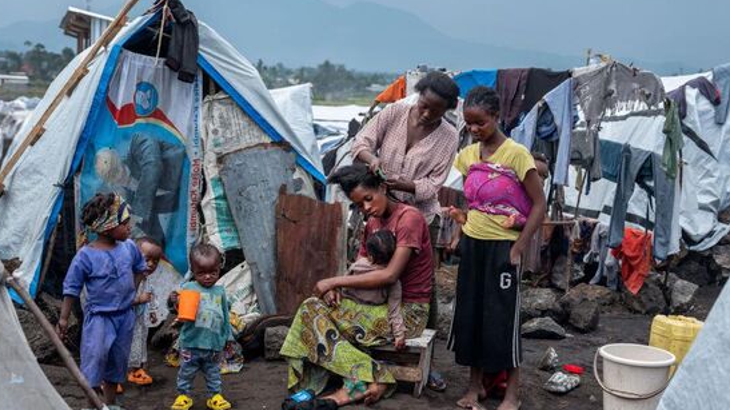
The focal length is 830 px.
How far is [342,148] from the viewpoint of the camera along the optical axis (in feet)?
43.2

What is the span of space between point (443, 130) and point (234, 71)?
2628 mm

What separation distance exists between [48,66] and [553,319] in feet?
193

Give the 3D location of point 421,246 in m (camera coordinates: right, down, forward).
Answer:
(0.33, 0.24, 4.83)

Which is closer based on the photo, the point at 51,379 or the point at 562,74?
the point at 51,379

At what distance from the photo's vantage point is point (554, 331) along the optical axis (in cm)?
710

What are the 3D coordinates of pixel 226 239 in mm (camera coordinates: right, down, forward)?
(-1158, 290, 6899)

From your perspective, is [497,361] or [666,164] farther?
[666,164]

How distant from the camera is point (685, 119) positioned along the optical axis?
1021cm

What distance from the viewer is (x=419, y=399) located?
4943mm

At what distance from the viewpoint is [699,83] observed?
33.7ft

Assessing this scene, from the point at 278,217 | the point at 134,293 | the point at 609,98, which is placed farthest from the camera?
the point at 609,98

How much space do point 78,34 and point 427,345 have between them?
9.94m

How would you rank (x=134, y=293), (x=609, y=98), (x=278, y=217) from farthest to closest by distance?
(x=609, y=98)
(x=278, y=217)
(x=134, y=293)

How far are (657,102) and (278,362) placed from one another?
456cm

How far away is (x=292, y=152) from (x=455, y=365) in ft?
8.14

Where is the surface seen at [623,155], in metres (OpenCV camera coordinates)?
(2.69, -0.51, 8.63)

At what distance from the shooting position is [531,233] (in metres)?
4.55

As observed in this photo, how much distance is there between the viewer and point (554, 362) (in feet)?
19.6

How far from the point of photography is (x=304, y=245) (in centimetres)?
673

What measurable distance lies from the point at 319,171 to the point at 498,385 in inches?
118

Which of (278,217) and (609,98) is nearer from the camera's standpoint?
(278,217)

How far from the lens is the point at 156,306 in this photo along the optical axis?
6.61 m
